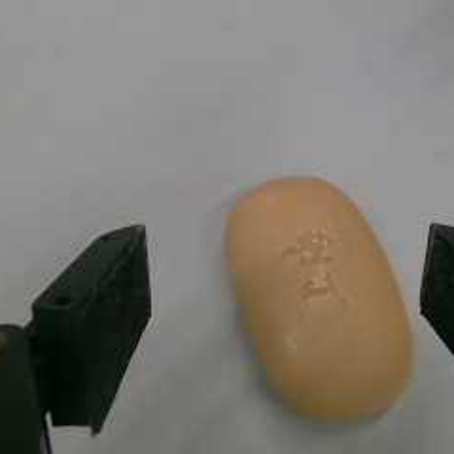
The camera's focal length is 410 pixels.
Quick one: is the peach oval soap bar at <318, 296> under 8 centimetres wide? yes
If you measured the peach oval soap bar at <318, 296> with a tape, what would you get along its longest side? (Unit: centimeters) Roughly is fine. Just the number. 9
